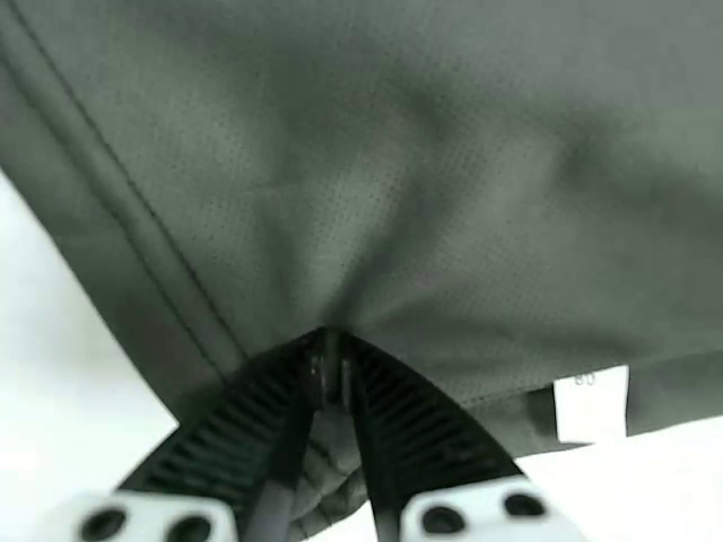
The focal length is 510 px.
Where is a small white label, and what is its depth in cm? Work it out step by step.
Location: (591, 401)
Edge pixels: (556, 408), (626, 403)
Size in pixels = √((626 − 556)² + (408 − 403)²) = 70 px
Real size ≈ 1.9 cm
Depth = focal length × real size ÷ size in pixels = 510 × 1.9 ÷ 70 = 13.8 cm
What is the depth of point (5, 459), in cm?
13.6
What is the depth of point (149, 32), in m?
0.100
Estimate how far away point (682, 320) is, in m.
0.131
